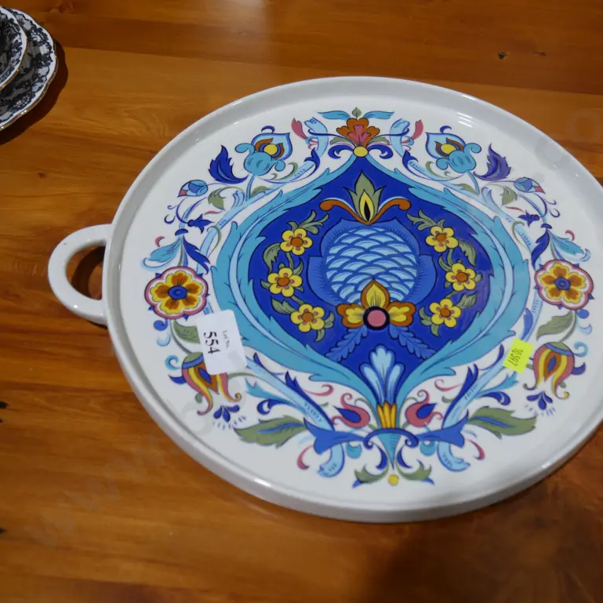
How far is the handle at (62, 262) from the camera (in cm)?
40.5
